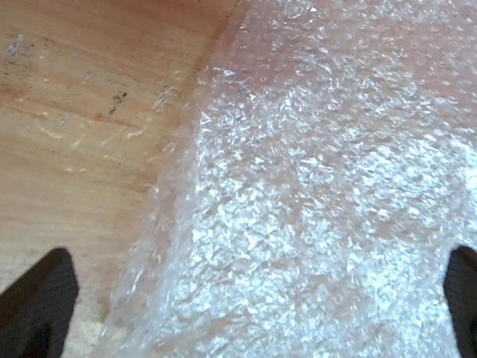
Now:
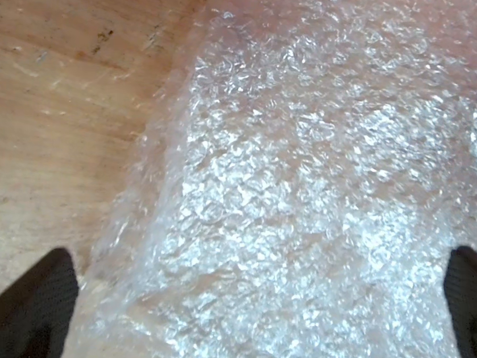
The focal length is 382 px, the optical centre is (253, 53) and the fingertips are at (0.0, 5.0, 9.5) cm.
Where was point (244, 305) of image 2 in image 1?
[255, 348]
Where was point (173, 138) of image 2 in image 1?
[183, 188]
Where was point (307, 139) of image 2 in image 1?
[308, 182]
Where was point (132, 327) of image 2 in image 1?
out of view
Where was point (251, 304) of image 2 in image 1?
[262, 348]
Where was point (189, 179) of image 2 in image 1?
[198, 226]
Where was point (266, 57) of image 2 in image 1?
[265, 108]
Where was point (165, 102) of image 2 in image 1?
[174, 155]
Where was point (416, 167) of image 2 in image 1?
[415, 205]
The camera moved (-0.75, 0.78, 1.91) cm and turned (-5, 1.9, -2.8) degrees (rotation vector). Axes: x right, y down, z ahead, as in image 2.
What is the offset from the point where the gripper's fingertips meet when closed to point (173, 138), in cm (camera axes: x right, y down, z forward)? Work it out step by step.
Same point in image 1: (183, 188)
Lens distortion: small, but non-square pixels can throw off triangulation
Estimated depth ≈ 17.1 cm
Right of the camera ≈ -3.6 cm
Down from the camera ≈ 3.6 cm
From the fingertips = (right, down, depth) − fingertips = (-3.6, 3.6, 17.1) − (0.0, 5.0, 9.5) = (-3.6, -1.4, 7.6) cm
Is that point where the fingertips would close? no
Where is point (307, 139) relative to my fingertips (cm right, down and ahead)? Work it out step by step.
Same point in image 1: (308, 182)
Lens distortion: small
With the camera's turn undone = (308, 182) rotated by (5, -1.9, 2.8) degrees = (289, 148)
Parallax in x = 289 − 307 = -18 px
Pixels from centre = 289 − 253 = 36 px
Depth = (focal length × move right − pixels from centre × move ahead) ÷ parallax = (382 × (-0.75) − 36 × 1.91) ÷ (-18) = (-286.5 − 68.76) ÷ (-18) = -355.26 ÷ (-18) = 19.7 cm
Right of the camera ≈ 2.8 cm
Down from the camera ≈ 4.1 cm
From the fingertips = (right, down, depth) − fingertips = (2.8, 4.1, 19.7) − (0.0, 5.0, 9.5) = (2.8, -0.9, 10.2) cm
Is that point where the fingertips would close? no
